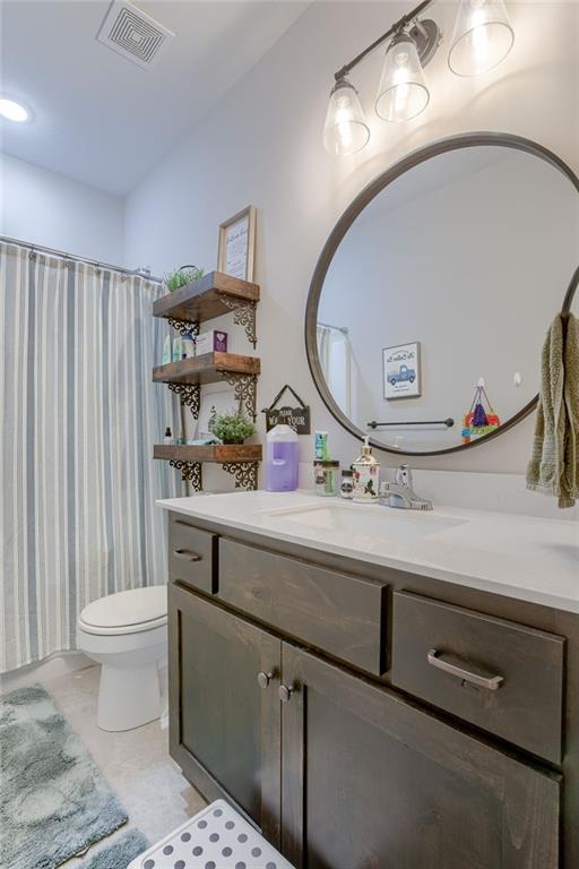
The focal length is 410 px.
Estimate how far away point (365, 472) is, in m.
1.235
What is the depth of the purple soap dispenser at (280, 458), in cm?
151.1
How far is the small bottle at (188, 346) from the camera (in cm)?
193.5
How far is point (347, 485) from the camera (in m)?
1.284
